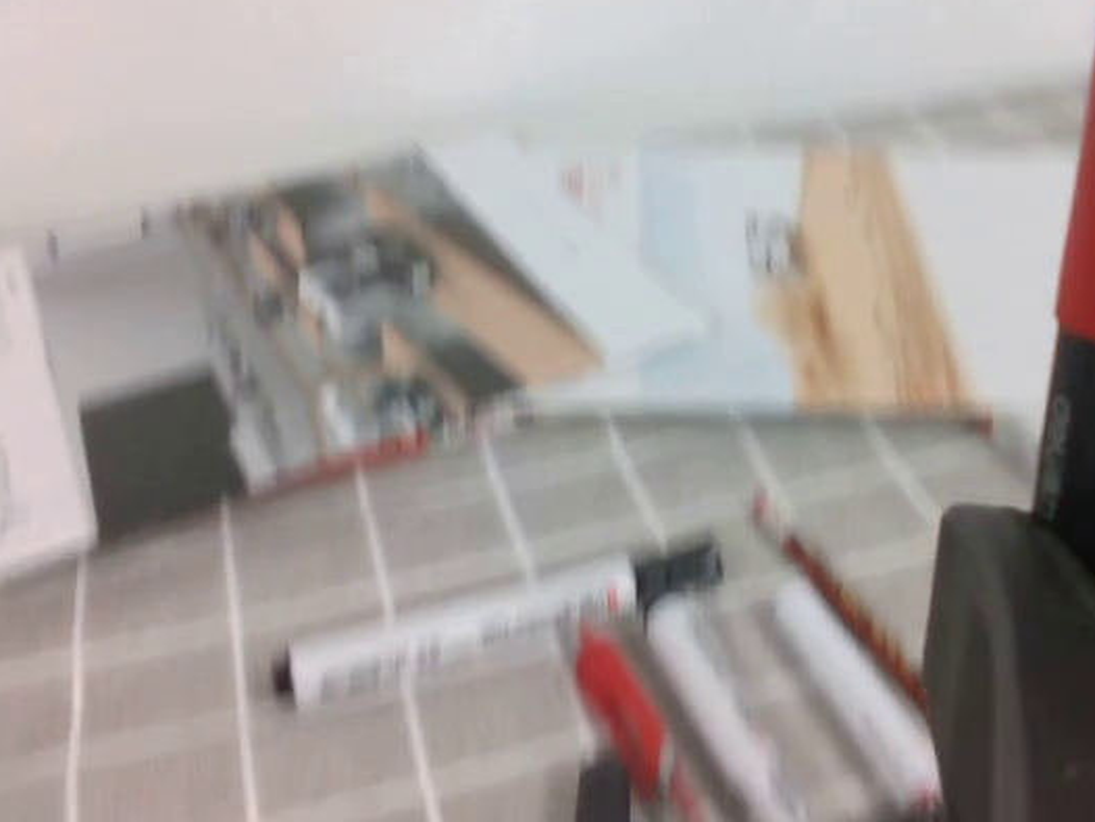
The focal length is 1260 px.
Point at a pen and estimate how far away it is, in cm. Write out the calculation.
Location: (613, 687)
Endpoints: (613, 739), (661, 713)
Span in pixels = √((661 - 613)² + (739 - 713)²) = 55 px
Physical span ≈ 1.6 cm
Depth = focal length · physical span / span in pixels = 1260 · 1.6 / 55 = 36.7 cm
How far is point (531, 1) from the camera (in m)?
0.627
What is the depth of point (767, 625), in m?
0.410
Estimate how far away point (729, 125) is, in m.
0.699
